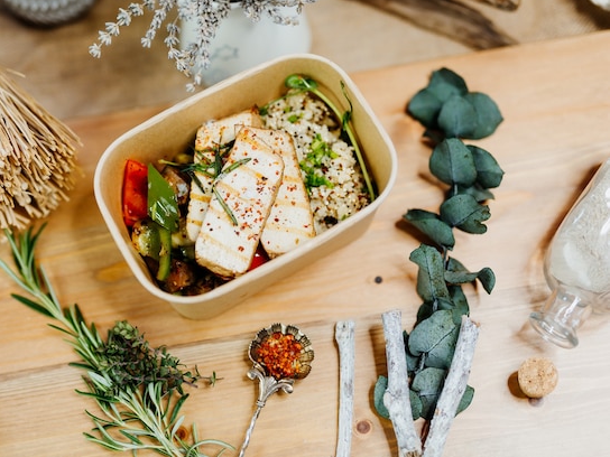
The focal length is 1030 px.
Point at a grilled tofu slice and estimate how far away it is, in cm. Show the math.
Location: (239, 206)
Opposite edges: (218, 273), (260, 140)
Apparent span = √((260 − 218)² + (273 − 140)²) = 139 px
Physical span ≈ 8.2 cm
Depth = focal length × physical span / apparent span = 1030 × 8.2 / 139 = 60.8 cm
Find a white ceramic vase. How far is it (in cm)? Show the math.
Location: (249, 42)
Opposite edges: (182, 46), (310, 31)
Apparent span = √((310 − 182)² + (46 − 31)²) = 129 px
Physical span ≈ 8.3 cm
Depth = focal length × physical span / apparent span = 1030 × 8.3 / 129 = 66.3 cm
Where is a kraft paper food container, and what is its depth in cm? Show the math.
Location: (182, 137)
Opposite edges: (110, 231), (372, 112)
Apparent span = √((372 − 110)² + (231 − 112)²) = 288 px
Physical span ≈ 17.6 cm
Depth = focal length × physical span / apparent span = 1030 × 17.6 / 288 = 62.9 cm
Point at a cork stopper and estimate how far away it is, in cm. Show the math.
Location: (537, 378)
Opposite edges: (528, 397), (545, 358)
Apparent span = √((545 − 528)² + (397 − 358)²) = 43 px
Physical span ≈ 2.5 cm
Depth = focal length × physical span / apparent span = 1030 × 2.5 / 43 = 59.9 cm
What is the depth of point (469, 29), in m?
0.74
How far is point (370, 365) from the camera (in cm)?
65.2
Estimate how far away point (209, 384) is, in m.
0.65
